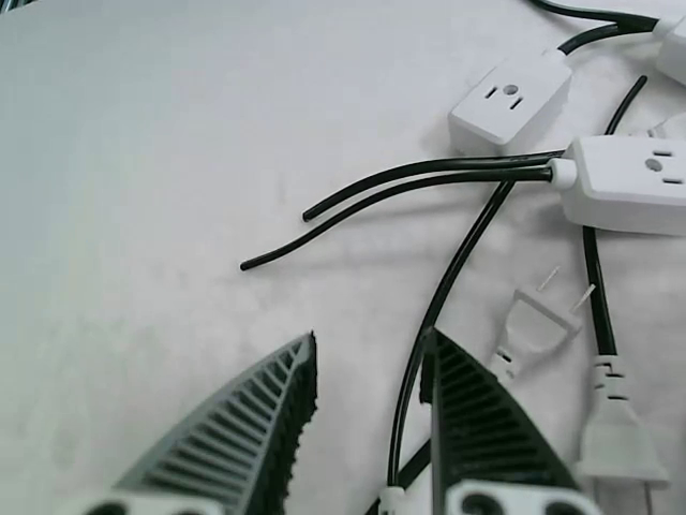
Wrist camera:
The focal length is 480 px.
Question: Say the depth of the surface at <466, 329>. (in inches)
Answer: 7.8

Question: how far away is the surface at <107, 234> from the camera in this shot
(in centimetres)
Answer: 28.0

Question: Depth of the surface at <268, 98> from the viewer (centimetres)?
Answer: 29.0

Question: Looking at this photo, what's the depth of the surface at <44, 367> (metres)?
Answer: 0.250

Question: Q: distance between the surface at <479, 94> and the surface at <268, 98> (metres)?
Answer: 0.129

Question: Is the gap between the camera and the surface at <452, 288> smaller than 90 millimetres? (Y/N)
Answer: N

